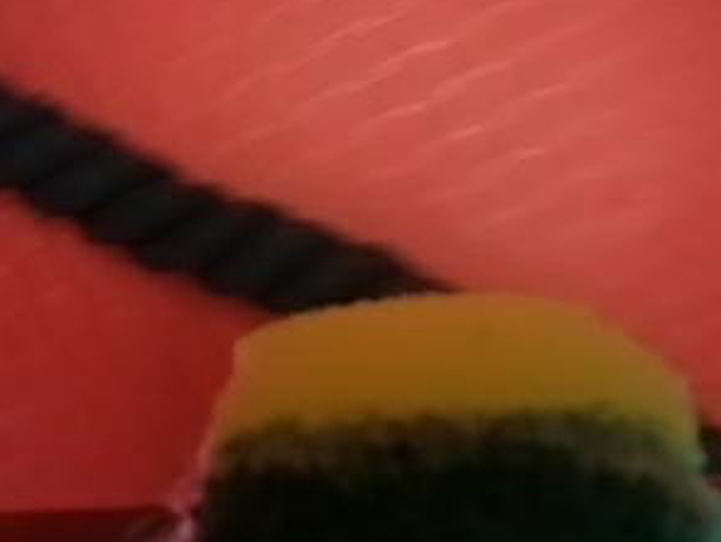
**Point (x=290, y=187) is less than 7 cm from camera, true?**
No.

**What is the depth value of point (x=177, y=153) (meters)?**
0.143 m from the camera.

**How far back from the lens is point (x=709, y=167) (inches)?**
Depth: 5.8 in.

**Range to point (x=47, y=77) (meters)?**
Point (x=47, y=77) sits about 0.141 m away.

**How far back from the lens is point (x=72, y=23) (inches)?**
Maybe 5.5 in.

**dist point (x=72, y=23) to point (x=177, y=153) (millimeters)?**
I'd say 29 mm.

